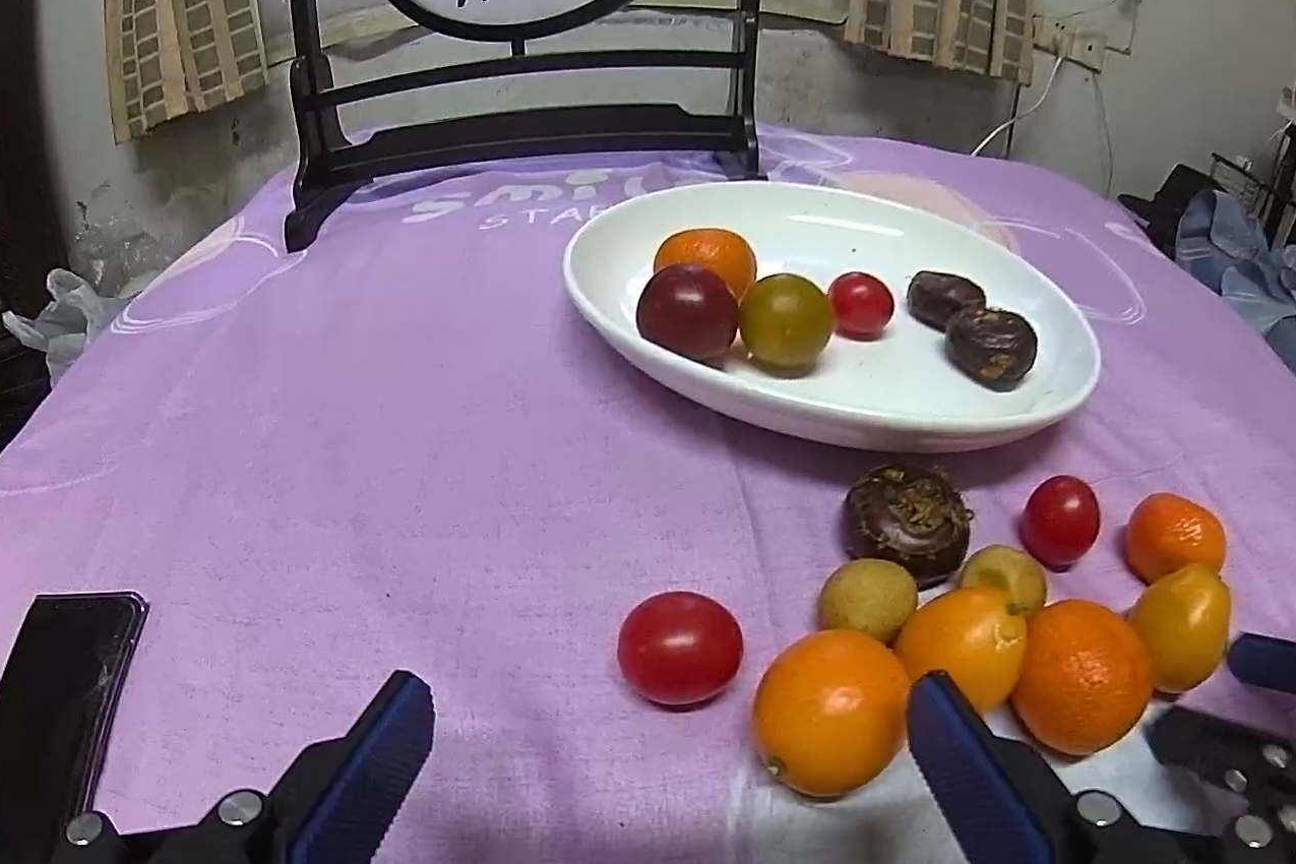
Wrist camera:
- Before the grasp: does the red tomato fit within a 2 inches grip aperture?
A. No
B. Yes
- B
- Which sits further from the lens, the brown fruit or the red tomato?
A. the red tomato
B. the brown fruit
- B
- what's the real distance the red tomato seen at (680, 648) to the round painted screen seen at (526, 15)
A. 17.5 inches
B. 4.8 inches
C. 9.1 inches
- A
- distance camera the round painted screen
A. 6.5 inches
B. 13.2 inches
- B
